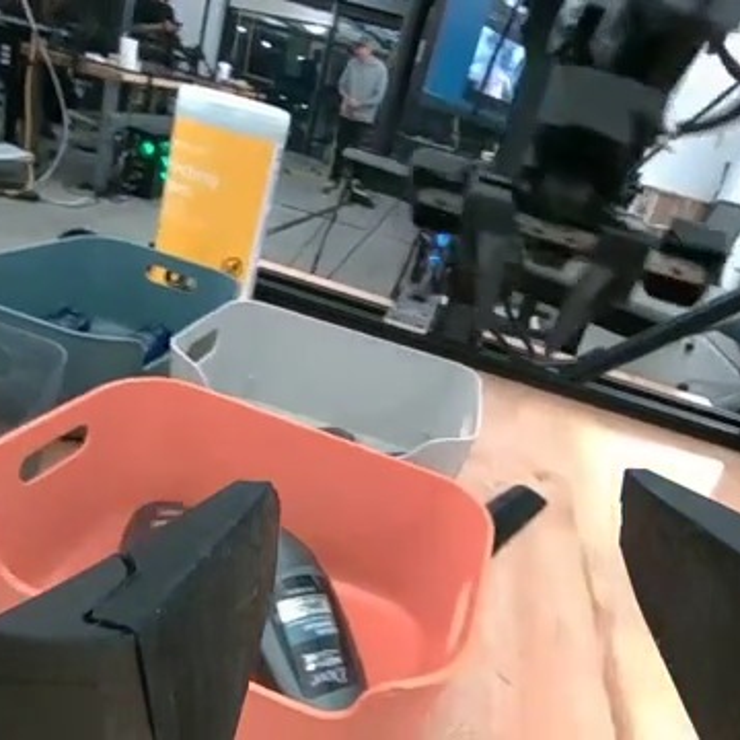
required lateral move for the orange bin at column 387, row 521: Left.
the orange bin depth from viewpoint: 34.9 cm.
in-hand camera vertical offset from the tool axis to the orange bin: 13.5 cm down.
